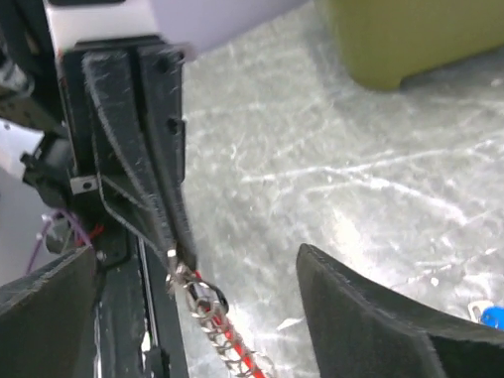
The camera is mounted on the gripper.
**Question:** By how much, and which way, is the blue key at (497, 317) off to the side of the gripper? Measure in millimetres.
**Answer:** right 244

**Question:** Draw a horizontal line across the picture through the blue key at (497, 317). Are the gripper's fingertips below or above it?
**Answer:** above

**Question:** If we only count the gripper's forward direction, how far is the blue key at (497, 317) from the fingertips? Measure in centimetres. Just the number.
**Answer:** 5.3

